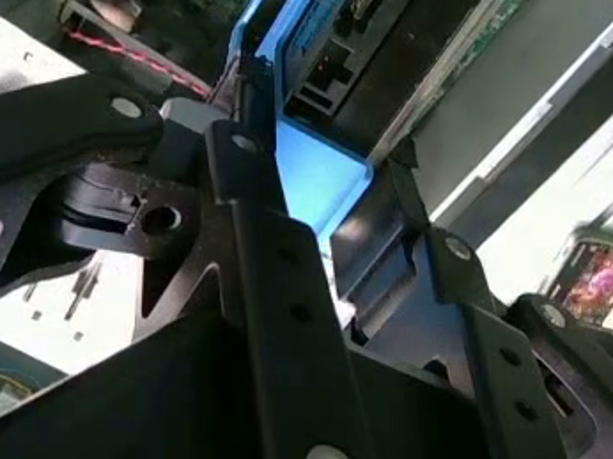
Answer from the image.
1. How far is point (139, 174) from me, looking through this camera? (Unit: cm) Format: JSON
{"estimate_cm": 10.6}
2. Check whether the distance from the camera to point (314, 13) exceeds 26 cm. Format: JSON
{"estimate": false}
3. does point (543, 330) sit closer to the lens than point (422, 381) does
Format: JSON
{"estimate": false}
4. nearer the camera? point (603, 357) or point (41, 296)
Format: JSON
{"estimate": "point (603, 357)"}
